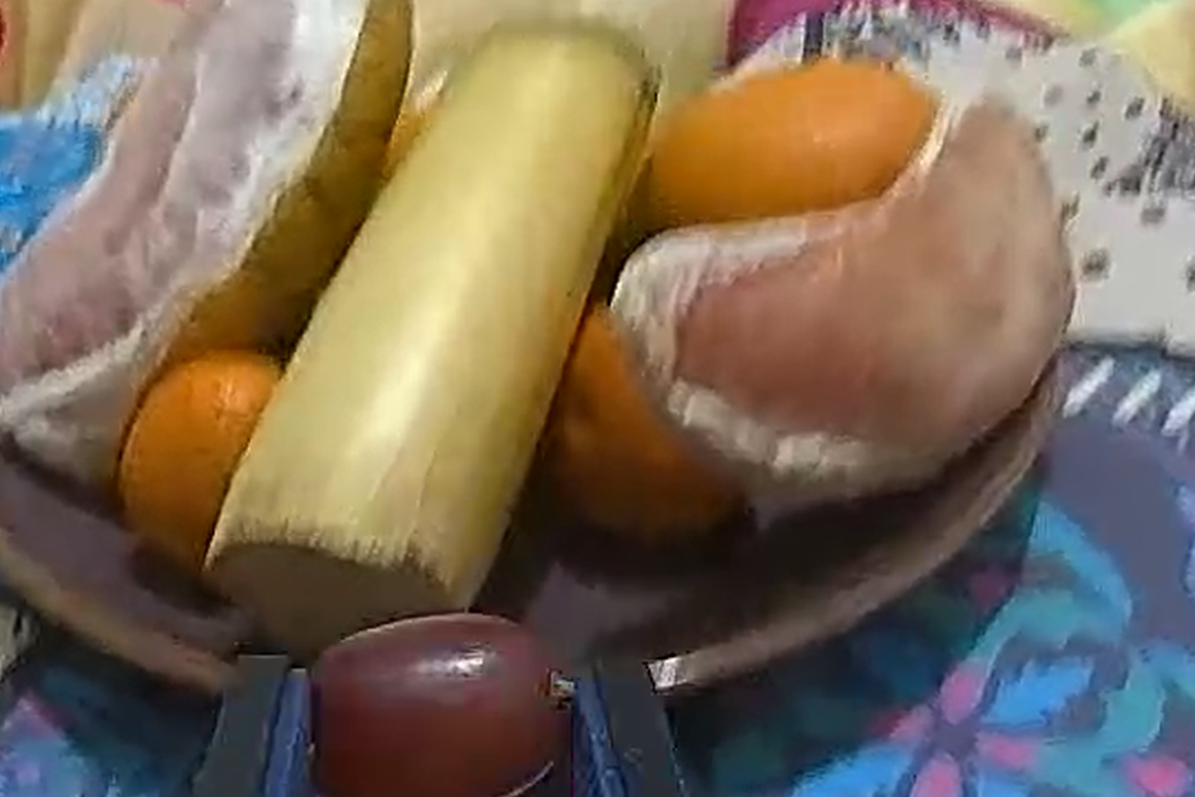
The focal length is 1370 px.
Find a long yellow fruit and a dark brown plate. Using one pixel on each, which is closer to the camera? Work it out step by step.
Long yellow fruit: at (383, 470), depth ≈ 16.6 cm
Dark brown plate: at (127, 609), depth ≈ 19.5 cm
Comparison: 16.6 < 19.5
Answer: long yellow fruit
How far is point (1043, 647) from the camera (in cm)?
18.6
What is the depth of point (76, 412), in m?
0.221
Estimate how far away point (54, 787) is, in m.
0.189
